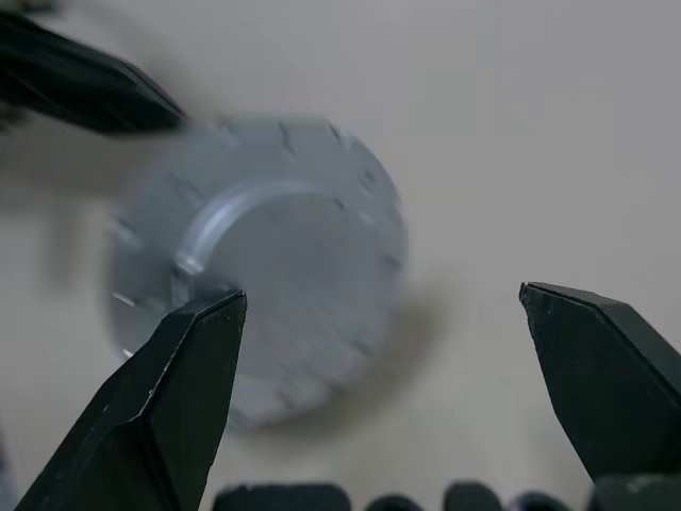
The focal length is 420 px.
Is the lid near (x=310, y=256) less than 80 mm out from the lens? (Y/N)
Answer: N.
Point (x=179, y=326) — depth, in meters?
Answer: Approximately 0.073 m.
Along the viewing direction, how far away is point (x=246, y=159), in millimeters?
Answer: Approximately 117 mm.
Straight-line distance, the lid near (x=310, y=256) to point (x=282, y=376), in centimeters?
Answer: Approximately 3.7 cm.
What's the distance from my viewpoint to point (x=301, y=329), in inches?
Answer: Approximately 4.9 in.
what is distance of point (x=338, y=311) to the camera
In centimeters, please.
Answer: Approximately 12.9 cm.
